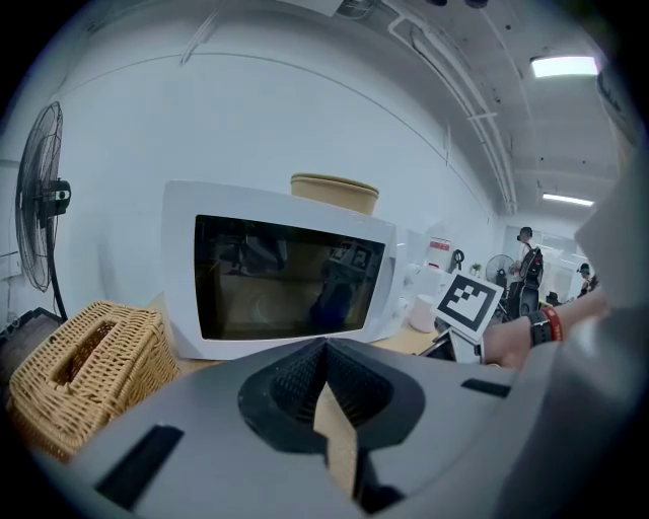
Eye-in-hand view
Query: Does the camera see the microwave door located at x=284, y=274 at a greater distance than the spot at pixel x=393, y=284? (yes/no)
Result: No
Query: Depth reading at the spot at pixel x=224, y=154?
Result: I'd estimate 662 mm.
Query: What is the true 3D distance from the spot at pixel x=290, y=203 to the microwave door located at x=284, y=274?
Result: My estimate is 90 mm.
